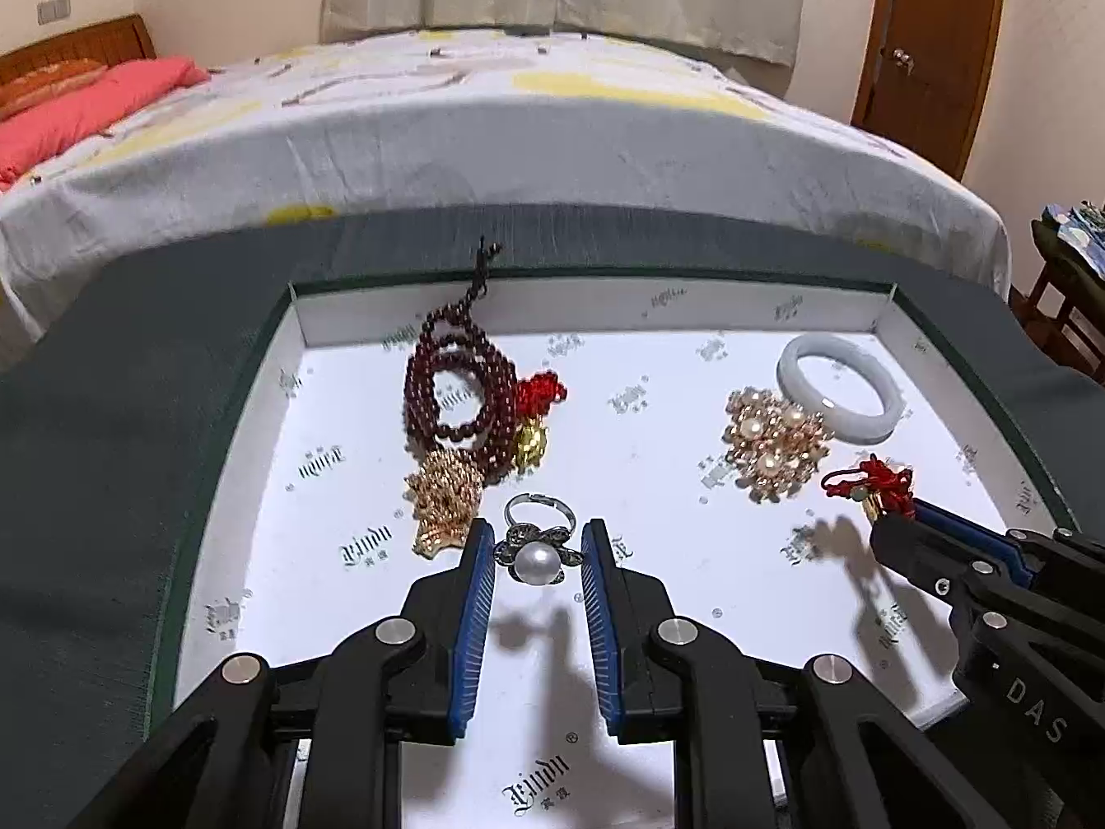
**Question:** From this camera angle, which side of the gold brooch located at (445, 496) should you avoid searching to find the pearl cluster brooch located at (772, 440): left or right?
**Answer:** left

**Question:** If the pearl cluster brooch located at (772, 440) stays put and the gold brooch located at (445, 496) is nudged sideways toward it, is the gold brooch located at (445, 496) nudged left or right?
**Answer:** right

